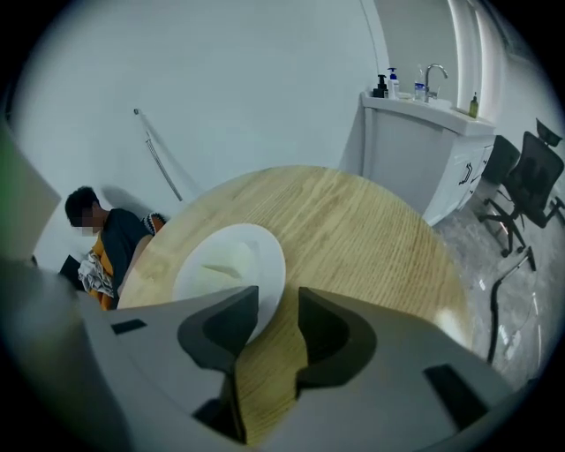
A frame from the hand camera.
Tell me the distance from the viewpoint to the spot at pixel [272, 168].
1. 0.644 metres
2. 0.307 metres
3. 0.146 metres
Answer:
2
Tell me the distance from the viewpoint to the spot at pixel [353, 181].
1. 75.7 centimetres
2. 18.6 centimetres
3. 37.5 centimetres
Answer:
2
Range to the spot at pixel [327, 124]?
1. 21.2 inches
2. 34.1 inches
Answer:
1
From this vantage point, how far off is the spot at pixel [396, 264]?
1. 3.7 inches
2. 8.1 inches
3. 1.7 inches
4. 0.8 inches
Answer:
1
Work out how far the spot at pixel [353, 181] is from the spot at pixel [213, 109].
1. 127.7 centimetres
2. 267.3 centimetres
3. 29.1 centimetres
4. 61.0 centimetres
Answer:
4
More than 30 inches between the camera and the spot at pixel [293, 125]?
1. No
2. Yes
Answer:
1
